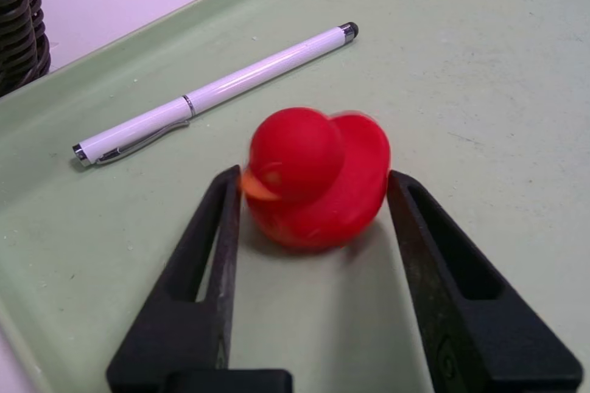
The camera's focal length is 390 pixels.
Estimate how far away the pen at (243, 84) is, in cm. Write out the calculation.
True size ~ 13.6 cm
Edge pixels: (79, 159), (357, 33)
Size in pixels = sqrt((357 - 79)**2 + (159 - 33)**2) = 305 px
Distance = focal length * true size / size in pixels = 390 * 13.6 / 305 = 17.4 cm
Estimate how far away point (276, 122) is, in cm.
11.9
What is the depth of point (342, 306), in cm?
13.8
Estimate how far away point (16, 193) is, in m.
0.157
